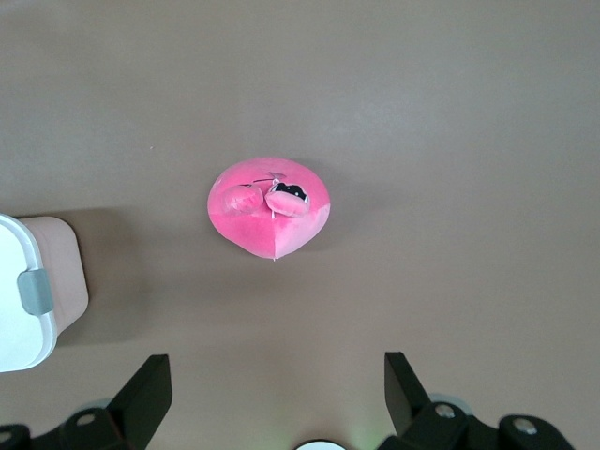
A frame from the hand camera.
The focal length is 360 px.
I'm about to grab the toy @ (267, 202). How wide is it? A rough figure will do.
0.17 m
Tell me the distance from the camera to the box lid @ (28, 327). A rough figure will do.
0.52 m
